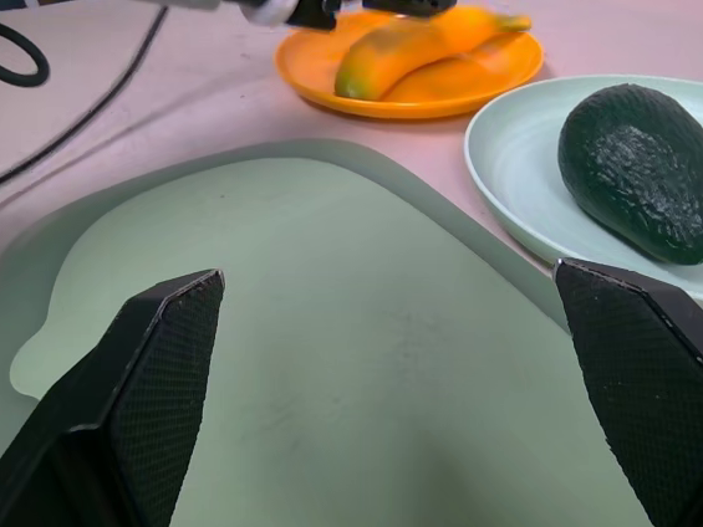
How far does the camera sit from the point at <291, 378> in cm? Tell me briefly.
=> 18.1 centimetres.
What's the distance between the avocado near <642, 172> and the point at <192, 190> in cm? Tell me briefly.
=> About 22.2 centimetres.
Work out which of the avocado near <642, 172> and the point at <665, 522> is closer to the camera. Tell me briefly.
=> The point at <665, 522>, I think.
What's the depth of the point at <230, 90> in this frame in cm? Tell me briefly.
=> I'd say 38.1 centimetres.
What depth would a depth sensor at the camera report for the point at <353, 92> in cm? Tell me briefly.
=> About 32.9 centimetres.
